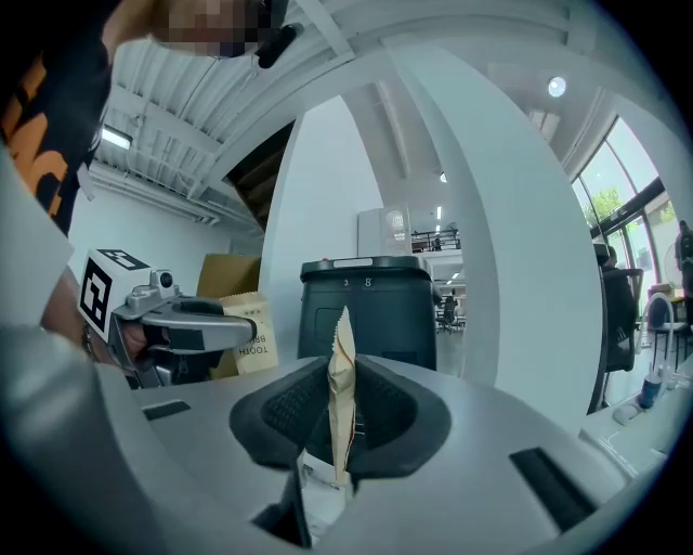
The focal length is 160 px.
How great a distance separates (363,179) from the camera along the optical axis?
2.006 metres

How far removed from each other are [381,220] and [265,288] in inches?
51.07

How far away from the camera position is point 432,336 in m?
0.495

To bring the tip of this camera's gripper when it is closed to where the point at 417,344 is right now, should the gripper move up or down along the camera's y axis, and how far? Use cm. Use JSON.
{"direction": "down", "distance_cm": 17.7}

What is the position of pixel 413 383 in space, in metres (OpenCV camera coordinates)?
(0.033, 0.053, 0.066)

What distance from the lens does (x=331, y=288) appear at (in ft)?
1.988

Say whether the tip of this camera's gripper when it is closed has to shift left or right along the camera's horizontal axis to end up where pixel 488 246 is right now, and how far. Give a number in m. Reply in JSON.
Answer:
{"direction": "right", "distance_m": 0.233}

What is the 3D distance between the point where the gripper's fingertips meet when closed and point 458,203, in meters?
0.442

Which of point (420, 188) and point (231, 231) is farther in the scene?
point (420, 188)

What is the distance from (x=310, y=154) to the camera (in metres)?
1.031

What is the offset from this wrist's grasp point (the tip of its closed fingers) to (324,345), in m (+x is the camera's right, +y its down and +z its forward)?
(-0.065, 0.210, 0.463)

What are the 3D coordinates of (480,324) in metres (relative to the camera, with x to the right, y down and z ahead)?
(0.265, 0.098, 0.255)

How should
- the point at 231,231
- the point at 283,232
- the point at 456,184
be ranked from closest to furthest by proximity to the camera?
the point at 456,184 → the point at 283,232 → the point at 231,231

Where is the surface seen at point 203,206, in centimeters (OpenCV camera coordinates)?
(-247.6, -118.8, 221.1)

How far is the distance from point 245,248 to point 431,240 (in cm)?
570.0

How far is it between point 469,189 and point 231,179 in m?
2.610

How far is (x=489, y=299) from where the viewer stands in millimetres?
210

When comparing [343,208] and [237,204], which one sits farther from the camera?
[237,204]

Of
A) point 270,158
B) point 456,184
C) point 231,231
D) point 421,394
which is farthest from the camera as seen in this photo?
point 231,231

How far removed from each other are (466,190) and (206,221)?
149.94 inches

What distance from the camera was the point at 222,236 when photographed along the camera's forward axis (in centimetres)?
291.3

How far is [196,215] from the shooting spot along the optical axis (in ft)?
7.619

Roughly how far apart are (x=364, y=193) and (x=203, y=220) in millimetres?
3036

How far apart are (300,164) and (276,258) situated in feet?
2.211

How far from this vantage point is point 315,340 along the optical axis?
1.935 feet

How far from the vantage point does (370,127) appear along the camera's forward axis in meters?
2.987

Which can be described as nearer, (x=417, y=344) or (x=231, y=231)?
(x=417, y=344)
